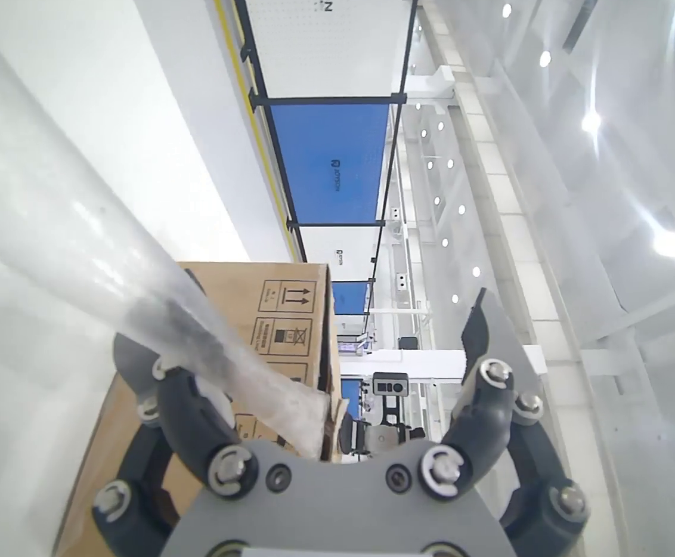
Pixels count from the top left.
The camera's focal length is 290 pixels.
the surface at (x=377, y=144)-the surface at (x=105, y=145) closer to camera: The surface at (x=105, y=145).
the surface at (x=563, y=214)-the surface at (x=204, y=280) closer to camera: The surface at (x=204, y=280).
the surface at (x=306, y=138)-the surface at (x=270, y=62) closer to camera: The surface at (x=270, y=62).
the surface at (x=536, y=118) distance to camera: 4.90 meters.
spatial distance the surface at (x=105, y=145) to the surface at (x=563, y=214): 5.97 meters.
